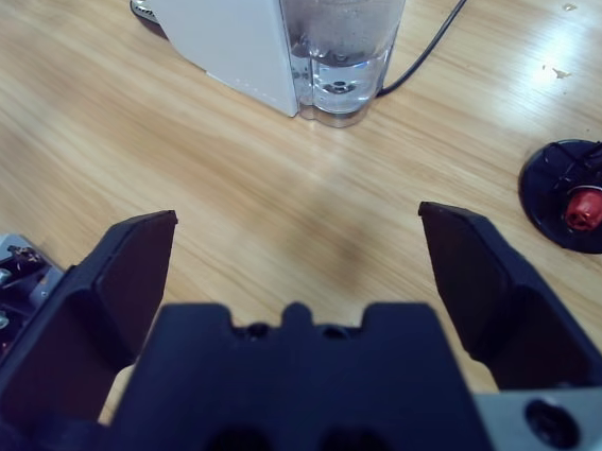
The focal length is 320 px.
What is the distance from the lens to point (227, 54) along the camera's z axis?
1.010 ft

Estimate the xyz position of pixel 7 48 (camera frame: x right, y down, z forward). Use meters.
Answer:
(-0.409, -0.248, 0.420)

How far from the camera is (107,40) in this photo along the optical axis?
0.40 meters

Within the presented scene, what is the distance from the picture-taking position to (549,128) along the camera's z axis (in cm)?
31.7

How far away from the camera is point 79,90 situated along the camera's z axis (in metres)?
0.39

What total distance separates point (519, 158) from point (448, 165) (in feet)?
0.22

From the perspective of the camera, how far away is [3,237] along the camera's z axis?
1.102ft

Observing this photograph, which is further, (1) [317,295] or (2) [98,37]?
(2) [98,37]

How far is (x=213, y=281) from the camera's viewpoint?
0.31 metres

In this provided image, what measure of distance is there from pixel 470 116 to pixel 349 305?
0.756 feet

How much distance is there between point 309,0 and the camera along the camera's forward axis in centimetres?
20.5

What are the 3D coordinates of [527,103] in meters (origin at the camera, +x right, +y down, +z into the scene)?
(0.233, -0.126, 0.327)

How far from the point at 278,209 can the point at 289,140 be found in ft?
0.26

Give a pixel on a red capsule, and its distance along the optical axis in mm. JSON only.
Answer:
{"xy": [584, 207], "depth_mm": 253}

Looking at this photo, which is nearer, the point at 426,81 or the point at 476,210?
the point at 476,210

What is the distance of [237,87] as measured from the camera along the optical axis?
1.168 ft

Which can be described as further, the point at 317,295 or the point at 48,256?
the point at 48,256

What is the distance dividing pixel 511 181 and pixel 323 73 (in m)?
0.21
